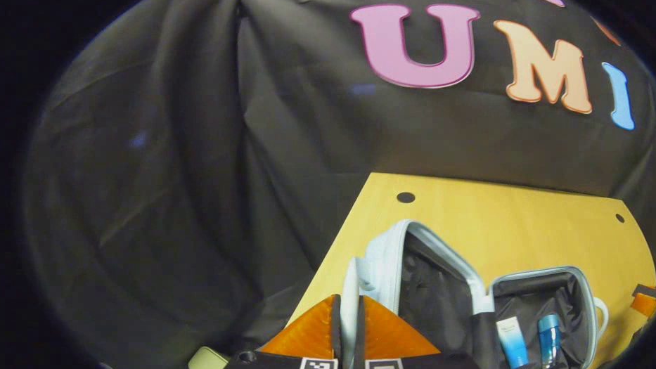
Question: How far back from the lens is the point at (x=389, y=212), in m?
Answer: 0.569

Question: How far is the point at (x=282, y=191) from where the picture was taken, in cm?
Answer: 83.5

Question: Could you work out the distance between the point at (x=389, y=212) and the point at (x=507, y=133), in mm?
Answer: 436

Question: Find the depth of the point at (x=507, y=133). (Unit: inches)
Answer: 18.6

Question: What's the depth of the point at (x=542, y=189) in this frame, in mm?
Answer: 495

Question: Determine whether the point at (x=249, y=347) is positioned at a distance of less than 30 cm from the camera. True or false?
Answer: false

